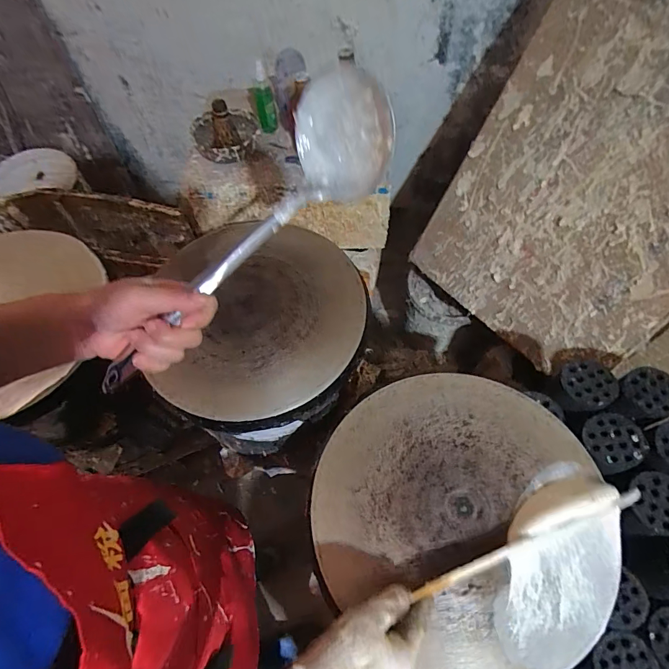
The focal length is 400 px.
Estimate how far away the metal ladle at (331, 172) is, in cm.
34.9
